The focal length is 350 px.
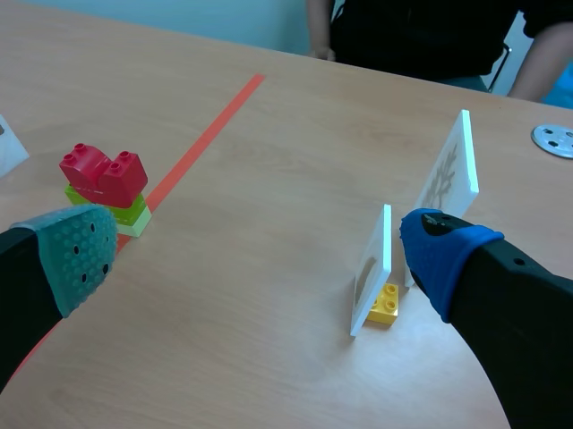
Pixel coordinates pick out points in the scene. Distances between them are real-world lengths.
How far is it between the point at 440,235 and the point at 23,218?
0.463m

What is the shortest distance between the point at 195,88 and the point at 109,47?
0.236m

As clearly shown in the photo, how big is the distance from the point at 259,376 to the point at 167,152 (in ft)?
1.047

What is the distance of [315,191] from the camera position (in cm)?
43.5

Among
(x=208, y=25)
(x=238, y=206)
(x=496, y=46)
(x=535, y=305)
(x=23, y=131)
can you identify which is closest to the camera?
(x=535, y=305)

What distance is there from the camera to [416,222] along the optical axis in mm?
108

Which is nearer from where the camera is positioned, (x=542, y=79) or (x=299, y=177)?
(x=299, y=177)

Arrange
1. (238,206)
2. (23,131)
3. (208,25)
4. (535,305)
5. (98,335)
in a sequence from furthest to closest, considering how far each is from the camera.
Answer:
(208,25), (23,131), (238,206), (98,335), (535,305)

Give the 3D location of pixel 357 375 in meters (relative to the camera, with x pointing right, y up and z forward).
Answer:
(0.056, -0.140, 0.298)

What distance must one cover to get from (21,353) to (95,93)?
593 millimetres

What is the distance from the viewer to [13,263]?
76 mm

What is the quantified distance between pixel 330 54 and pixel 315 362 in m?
0.800

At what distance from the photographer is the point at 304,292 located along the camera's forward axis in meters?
0.347

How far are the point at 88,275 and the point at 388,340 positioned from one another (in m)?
0.281

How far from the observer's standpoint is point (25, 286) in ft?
0.261

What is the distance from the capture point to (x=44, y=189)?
0.428 meters

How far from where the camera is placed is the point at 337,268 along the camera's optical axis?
36.6 centimetres

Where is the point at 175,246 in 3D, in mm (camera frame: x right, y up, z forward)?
(-126, -36, 379)

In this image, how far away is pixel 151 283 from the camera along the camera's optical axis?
1.146 feet

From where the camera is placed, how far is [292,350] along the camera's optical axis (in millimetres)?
311

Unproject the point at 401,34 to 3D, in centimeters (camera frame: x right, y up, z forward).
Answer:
(24.2, 39.4, 76.6)

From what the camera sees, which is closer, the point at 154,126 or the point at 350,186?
the point at 350,186

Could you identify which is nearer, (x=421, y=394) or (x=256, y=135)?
(x=421, y=394)
